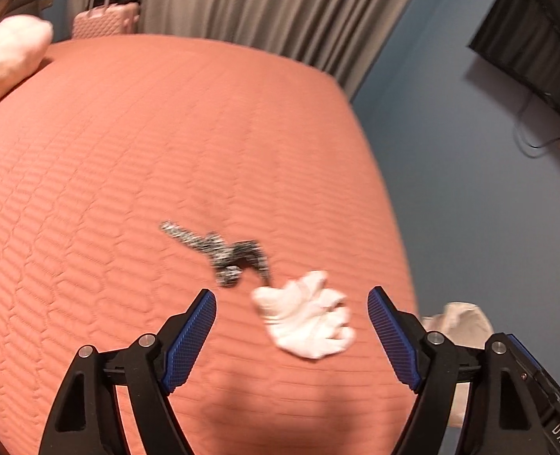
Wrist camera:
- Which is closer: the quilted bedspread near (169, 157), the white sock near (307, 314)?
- The white sock.
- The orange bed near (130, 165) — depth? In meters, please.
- 0.307 meters.
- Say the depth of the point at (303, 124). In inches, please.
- 21.0 inches.
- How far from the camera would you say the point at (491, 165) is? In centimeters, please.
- 59.7 centimeters.
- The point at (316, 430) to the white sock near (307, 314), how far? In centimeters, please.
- 13.4 centimeters.
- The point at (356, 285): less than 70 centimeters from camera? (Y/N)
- Y.
